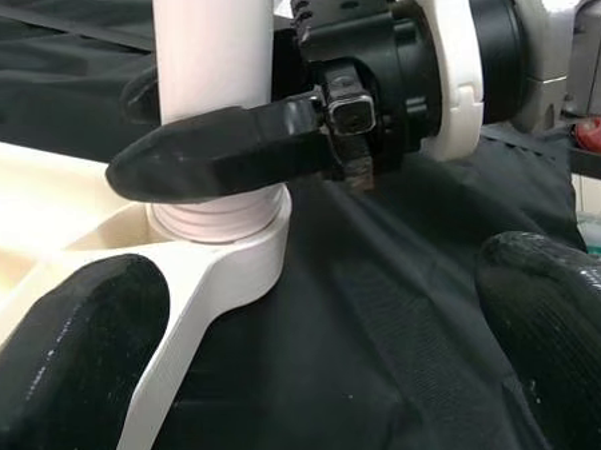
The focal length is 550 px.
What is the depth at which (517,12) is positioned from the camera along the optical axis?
166 mm

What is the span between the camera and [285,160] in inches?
6.27

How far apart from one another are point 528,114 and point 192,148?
109 millimetres

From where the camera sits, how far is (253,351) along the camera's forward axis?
0.19m

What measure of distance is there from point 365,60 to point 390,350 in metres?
0.10

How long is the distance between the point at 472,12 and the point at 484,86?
0.075 feet

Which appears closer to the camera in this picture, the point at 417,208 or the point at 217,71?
the point at 217,71

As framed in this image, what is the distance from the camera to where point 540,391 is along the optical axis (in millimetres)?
81

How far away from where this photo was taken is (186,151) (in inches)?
6.17

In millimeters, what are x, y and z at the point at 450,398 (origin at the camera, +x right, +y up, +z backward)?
(50, -58, -189)

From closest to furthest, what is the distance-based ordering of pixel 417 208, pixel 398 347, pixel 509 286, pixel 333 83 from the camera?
1. pixel 509 286
2. pixel 333 83
3. pixel 398 347
4. pixel 417 208

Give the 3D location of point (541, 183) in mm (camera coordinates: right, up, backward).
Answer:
(131, 23, -302)

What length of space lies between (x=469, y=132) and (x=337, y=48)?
0.158ft

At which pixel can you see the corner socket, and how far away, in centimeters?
[219, 255], 19.0 centimeters

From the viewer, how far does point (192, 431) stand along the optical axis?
171 millimetres

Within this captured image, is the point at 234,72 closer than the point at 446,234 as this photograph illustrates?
Yes

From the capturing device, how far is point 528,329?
3.34 inches

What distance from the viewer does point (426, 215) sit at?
0.859 feet
